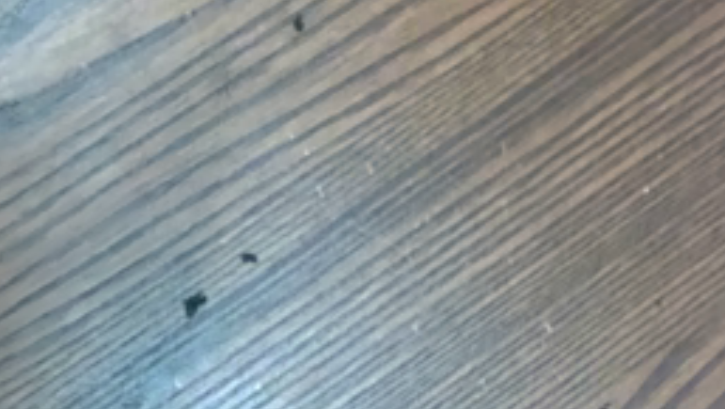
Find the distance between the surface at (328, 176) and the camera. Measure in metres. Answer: 0.210
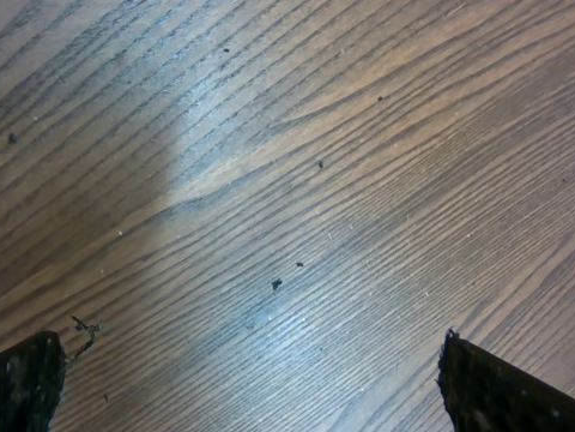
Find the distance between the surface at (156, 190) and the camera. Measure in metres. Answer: 0.174
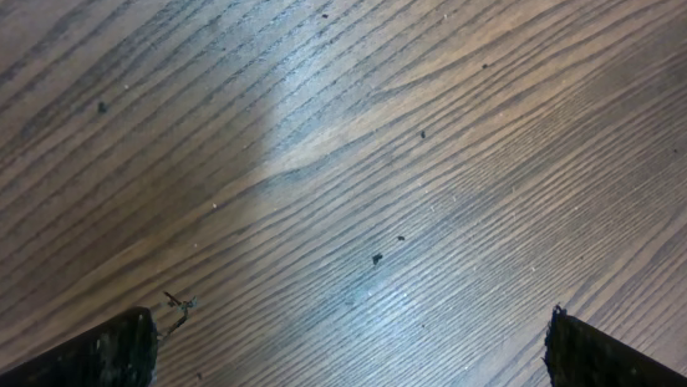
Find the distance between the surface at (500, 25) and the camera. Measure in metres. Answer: 0.192
